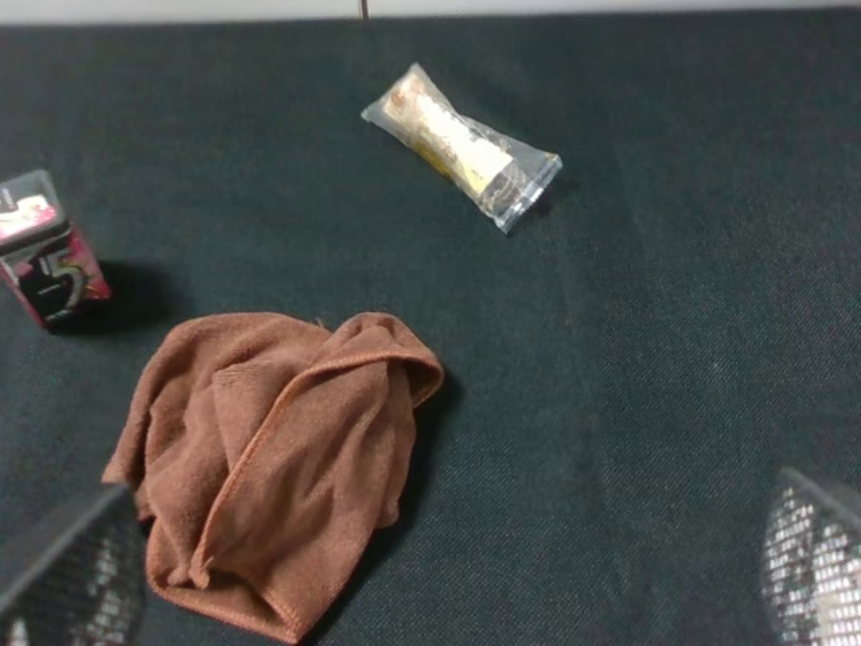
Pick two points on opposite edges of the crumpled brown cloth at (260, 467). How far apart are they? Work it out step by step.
Real span ≈ 15.3 cm
Edge pixels: (206, 615), (313, 323)
Span in pixels = √((313 - 206)² + (615 - 323)²) = 311 px
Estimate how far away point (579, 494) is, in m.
0.415
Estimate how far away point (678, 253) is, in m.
0.496
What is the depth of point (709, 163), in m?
0.535
